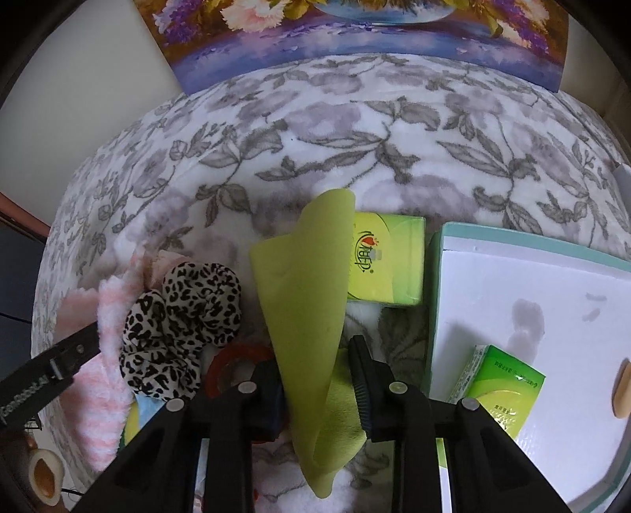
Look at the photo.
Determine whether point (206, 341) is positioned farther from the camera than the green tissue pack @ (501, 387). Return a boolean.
True
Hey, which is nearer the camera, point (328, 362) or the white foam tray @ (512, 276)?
Point (328, 362) is closer to the camera.
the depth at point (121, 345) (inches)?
About 4.0 inches from the camera.
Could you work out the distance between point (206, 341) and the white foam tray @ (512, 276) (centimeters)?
19.0 centimeters or so.
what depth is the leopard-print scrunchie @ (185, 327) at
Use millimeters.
About 120 millimeters from the camera.
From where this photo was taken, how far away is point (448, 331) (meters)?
Maybe 0.115 meters.
